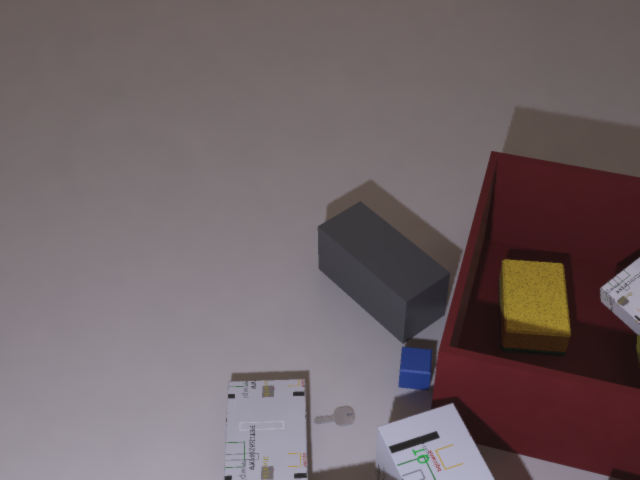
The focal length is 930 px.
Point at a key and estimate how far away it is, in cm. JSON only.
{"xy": [338, 417], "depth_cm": 84.9}
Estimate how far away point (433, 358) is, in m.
0.90
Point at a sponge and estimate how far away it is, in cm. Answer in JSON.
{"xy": [533, 308], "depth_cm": 89.4}
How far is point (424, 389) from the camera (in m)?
0.87
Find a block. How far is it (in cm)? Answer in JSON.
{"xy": [383, 271], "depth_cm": 89.2}
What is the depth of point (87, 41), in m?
1.28
